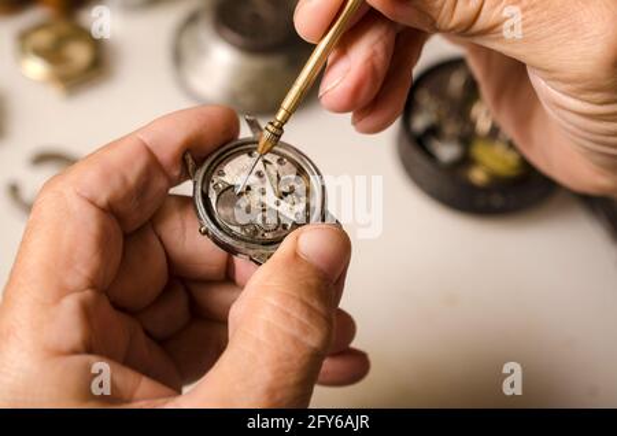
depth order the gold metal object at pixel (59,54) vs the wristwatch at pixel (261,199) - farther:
the gold metal object
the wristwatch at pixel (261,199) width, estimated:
3.6 cm
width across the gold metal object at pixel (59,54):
3.2 cm
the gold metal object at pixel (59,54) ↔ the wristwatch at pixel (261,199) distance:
15.9 cm
